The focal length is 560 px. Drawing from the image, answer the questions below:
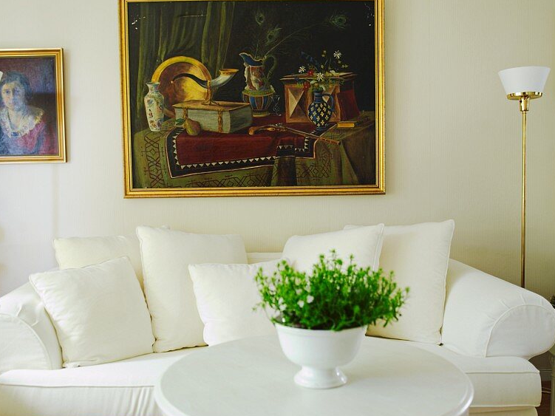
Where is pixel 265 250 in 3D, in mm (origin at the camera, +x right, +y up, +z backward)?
(-70, -251, -3289)

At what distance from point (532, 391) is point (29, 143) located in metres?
2.79

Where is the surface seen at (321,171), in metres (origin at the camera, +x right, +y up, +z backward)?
(0.25, 0.21, -3.24)

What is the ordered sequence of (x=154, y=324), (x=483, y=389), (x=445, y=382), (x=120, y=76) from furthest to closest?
(x=120, y=76)
(x=154, y=324)
(x=483, y=389)
(x=445, y=382)

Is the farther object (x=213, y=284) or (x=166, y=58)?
(x=166, y=58)

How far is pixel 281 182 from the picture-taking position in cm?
323

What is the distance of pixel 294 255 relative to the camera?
2.81 m

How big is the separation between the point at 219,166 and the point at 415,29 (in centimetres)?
137

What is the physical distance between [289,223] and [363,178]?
50 centimetres

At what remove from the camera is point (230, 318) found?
2.49 meters

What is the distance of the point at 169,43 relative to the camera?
316cm

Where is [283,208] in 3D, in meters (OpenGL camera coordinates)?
(0.03, 0.00, -3.27)

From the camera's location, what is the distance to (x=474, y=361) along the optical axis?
228 centimetres

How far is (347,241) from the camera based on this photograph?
2690 millimetres

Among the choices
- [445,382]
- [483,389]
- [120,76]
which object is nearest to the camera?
[445,382]

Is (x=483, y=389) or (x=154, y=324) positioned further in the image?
(x=154, y=324)

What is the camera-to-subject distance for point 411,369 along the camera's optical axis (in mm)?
1668

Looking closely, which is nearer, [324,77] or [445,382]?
[445,382]

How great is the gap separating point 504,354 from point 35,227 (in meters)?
2.52

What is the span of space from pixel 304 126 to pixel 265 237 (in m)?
0.68

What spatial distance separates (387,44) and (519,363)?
188 centimetres

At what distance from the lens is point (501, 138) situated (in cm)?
331

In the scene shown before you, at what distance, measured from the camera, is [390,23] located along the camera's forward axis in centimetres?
325
